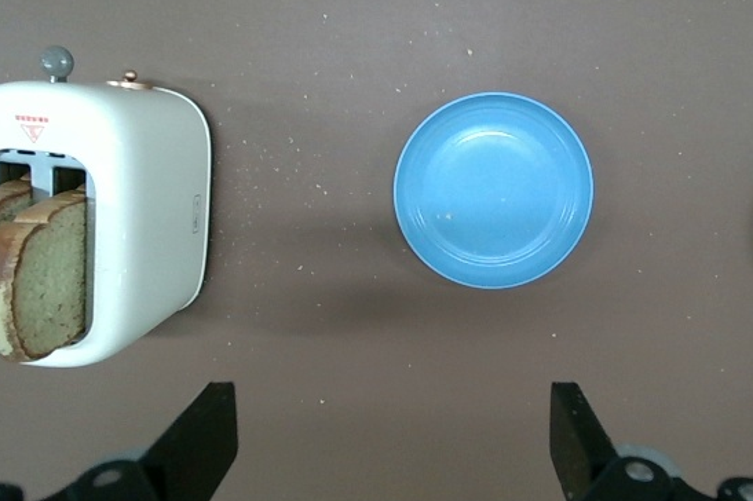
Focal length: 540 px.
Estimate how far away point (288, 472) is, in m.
0.60
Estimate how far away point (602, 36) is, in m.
0.53
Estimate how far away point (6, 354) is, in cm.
34.4
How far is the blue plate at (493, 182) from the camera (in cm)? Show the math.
Physical size ≈ 19.9 cm
Edges: (394, 190), (592, 190)
Apparent size = 592 - 394 = 198 px
Depth = focal length * physical size / apparent size = 540 * 19.9 / 198 = 54.3 cm
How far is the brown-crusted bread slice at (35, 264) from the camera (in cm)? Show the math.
Physical size ≈ 10.4 cm
Edges: (35, 204), (35, 358)
Apparent size = 358 - 204 = 154 px
Depth = focal length * physical size / apparent size = 540 * 10.4 / 154 = 36.5 cm
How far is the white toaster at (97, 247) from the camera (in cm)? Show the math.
Physical size ≈ 21.6 cm
Edges: (97, 84), (97, 361)
Apparent size = 361 - 84 = 277 px
Depth = focal length * physical size / apparent size = 540 * 21.6 / 277 = 42.1 cm
